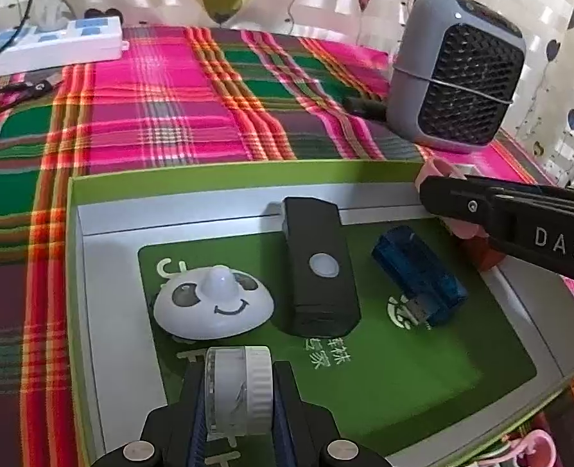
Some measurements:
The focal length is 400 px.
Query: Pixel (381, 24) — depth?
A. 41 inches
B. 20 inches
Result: B.
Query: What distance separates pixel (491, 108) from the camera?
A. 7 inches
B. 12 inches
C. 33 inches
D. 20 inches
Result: B.
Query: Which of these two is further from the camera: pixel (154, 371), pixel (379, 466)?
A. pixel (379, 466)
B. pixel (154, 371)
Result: B.
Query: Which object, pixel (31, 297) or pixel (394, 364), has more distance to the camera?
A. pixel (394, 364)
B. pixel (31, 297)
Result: A.
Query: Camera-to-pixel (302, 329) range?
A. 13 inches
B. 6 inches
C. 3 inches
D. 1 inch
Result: B.
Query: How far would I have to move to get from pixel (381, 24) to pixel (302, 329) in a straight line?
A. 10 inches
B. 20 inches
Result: B.
